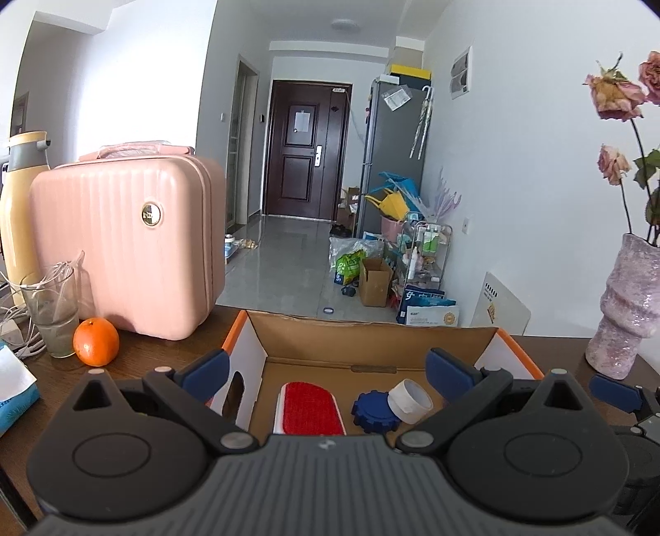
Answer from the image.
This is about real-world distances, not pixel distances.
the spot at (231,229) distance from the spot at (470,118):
288 cm
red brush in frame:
yes
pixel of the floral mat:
floral mat not found
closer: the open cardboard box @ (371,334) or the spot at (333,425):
the spot at (333,425)
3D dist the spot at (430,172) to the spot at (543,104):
161 cm
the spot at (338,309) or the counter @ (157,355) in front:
the counter @ (157,355)
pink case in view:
yes
